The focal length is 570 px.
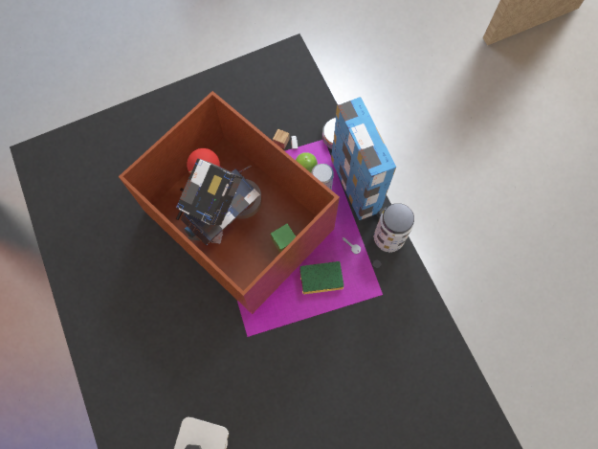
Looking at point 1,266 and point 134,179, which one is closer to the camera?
point 134,179

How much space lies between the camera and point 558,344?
201.0 cm

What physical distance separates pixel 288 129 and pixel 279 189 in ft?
0.587

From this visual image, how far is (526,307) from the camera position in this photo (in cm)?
205.2

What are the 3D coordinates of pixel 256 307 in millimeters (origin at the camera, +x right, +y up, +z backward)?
(-102, -202, -1371)

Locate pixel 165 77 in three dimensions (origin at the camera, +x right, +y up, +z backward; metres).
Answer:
(-0.568, 0.625, -2.377)

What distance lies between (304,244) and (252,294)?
172 millimetres

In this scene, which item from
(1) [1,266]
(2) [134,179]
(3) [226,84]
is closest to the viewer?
(2) [134,179]

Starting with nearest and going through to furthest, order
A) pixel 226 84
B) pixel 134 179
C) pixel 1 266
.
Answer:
1. pixel 134 179
2. pixel 226 84
3. pixel 1 266

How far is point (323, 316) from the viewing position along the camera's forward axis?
138.3 cm

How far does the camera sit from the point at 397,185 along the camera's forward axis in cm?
220.8

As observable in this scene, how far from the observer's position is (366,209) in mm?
1397

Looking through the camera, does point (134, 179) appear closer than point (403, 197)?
Yes

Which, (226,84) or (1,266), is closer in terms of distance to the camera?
(226,84)

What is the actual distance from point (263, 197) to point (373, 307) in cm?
39.6

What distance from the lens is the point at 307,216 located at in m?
1.461

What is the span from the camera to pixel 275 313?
4.539 ft

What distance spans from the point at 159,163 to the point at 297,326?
1.697 feet

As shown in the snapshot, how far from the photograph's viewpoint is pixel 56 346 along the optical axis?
2.012 meters

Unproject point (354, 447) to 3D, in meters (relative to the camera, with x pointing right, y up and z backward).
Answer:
(0.124, -0.502, -1.287)

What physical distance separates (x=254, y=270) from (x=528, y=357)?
1.124 m

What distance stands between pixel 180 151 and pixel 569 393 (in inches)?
59.98

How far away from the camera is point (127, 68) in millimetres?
2393
